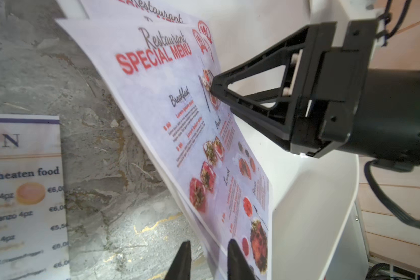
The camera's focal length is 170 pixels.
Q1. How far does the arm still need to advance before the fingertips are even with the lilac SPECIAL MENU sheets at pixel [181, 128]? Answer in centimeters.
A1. approx. 3.6 cm

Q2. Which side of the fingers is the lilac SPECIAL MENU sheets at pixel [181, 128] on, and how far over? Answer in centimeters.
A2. 1.7 cm to the left

